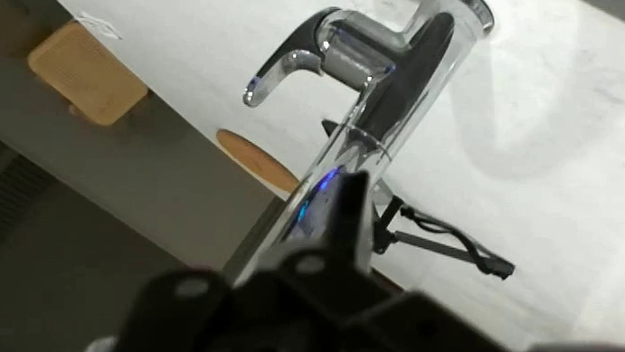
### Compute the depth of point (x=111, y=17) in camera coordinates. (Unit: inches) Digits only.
39.8

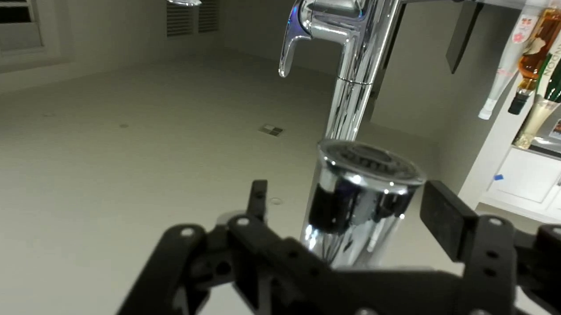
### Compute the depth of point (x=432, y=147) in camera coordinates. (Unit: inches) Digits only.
191.7

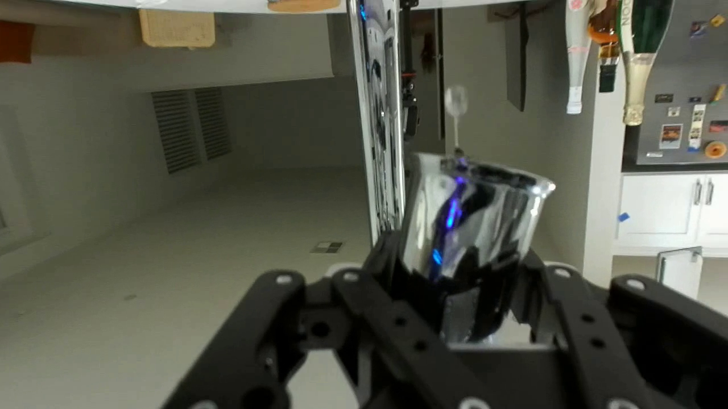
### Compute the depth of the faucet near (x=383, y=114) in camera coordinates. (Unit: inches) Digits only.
11.5

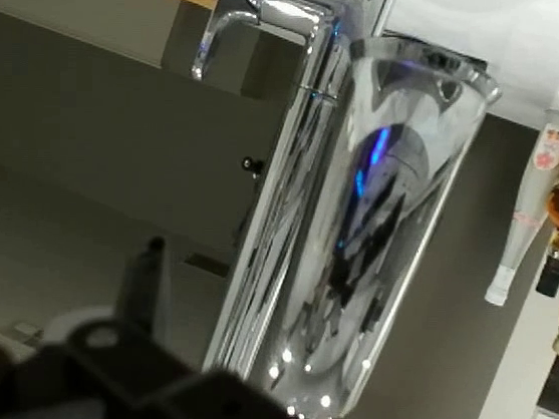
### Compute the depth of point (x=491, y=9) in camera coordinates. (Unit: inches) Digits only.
24.1

